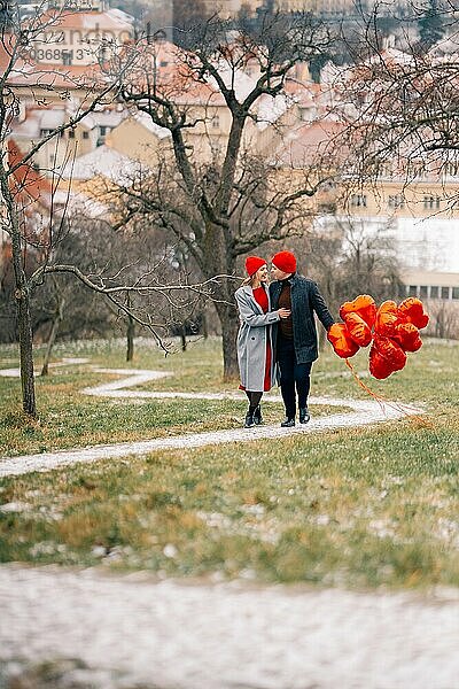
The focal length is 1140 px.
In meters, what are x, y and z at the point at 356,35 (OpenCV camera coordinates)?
(2.20, -5.36, 19.70)

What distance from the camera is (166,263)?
119 feet

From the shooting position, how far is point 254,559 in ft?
22.9

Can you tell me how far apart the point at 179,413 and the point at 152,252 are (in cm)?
2280

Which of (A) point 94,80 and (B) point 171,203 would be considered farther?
(B) point 171,203

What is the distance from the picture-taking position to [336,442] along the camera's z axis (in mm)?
12852

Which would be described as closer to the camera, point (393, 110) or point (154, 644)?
point (154, 644)

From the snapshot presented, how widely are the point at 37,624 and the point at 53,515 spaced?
7.88ft

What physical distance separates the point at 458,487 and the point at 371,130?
6943mm

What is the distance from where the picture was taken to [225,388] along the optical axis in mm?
25781

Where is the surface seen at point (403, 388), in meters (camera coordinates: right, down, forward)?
(3.72, 0.95, 24.36)

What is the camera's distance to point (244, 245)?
27766 mm

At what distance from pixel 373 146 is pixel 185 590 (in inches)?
407

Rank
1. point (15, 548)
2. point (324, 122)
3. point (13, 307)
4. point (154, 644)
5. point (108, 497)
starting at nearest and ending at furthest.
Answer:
point (154, 644), point (15, 548), point (108, 497), point (324, 122), point (13, 307)

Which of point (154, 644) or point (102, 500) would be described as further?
point (102, 500)

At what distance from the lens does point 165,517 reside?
8086mm

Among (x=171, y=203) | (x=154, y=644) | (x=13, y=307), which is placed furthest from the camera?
(x=13, y=307)

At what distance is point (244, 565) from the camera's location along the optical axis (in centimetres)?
691

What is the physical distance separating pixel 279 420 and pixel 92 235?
81.3 feet

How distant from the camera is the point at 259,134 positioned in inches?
1282

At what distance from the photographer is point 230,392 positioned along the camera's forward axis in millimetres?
24812

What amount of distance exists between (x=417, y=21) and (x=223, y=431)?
22.1 feet

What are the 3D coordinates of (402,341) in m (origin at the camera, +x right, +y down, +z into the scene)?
(2.12, -0.04, 13.94)
